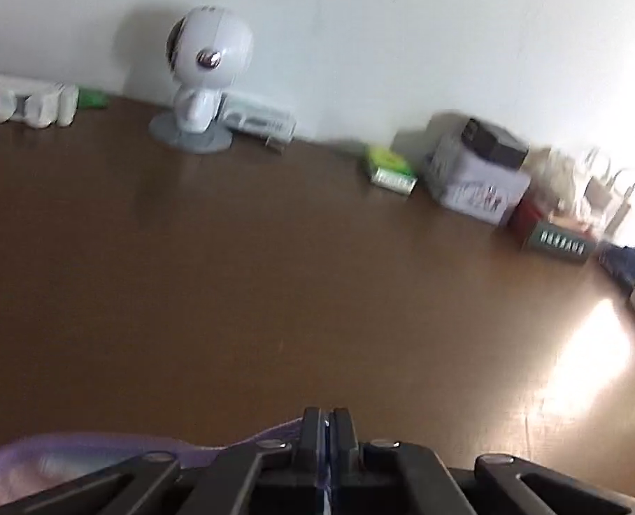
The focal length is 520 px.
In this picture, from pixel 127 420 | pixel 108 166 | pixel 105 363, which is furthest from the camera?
pixel 108 166

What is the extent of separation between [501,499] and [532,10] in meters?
0.591

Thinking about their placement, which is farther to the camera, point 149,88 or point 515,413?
point 149,88

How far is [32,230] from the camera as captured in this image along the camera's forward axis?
316mm

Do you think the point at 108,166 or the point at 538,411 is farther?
the point at 108,166

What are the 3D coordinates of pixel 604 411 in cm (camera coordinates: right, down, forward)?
(23.2, 12.1, 36.2)

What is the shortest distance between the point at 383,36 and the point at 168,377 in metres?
0.439

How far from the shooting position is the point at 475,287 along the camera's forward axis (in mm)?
447

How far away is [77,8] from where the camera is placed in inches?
18.87

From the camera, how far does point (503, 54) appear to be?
55.1cm

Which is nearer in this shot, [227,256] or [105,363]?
[105,363]

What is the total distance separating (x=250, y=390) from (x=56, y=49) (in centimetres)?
46.1

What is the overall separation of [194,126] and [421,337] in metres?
0.290

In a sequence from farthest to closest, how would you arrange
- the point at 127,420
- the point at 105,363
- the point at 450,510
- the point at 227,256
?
the point at 227,256 > the point at 105,363 > the point at 127,420 > the point at 450,510

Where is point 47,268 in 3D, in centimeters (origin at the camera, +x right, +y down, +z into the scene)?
(-16.7, 0.5, 29.4)

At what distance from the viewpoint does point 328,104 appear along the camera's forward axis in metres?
0.580

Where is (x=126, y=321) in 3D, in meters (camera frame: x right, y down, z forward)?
(-0.109, 0.036, 0.283)

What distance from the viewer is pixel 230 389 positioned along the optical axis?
0.886ft

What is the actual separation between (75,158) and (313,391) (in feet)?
0.924

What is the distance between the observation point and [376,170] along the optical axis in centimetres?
54.9

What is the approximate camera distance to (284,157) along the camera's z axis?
53.1 centimetres

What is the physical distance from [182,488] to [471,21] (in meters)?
0.574

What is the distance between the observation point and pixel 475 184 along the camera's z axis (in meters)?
0.560
